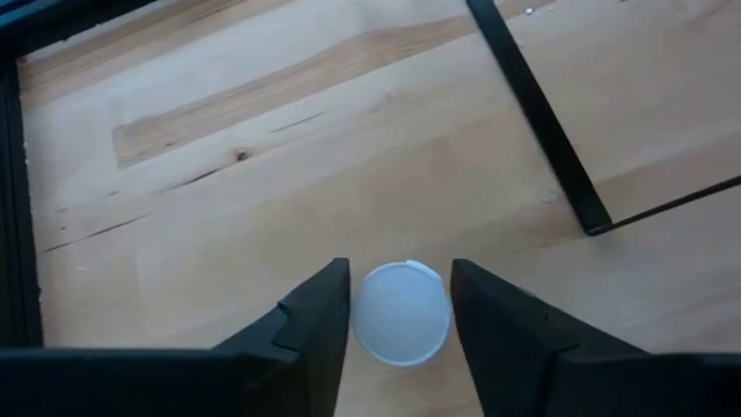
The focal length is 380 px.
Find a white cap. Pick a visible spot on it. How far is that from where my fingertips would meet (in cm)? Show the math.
Where the fingertips would meet: at (407, 277), depth ≈ 11.0 cm
White cap: at (402, 305), depth ≈ 9.6 cm
Ahead = object depth - fingertip depth = 9.6 - 11.0 = -1.4 cm
Right of the fingertips ≈ -0.3 cm
Down from the fingertips ≈ 0.5 cm
Straight-line distance = √(ahead² + right² + down²) = √((-1.4)² + (-0.3)² + 0.5²) = 1.5 cm
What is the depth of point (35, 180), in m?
0.190
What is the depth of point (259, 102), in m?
0.184
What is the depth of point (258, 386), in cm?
3.7
